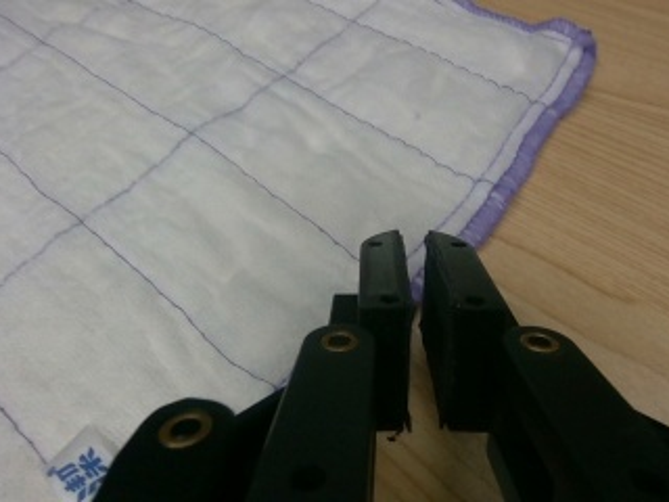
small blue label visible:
Y
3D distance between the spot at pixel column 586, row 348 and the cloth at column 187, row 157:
14.0 cm
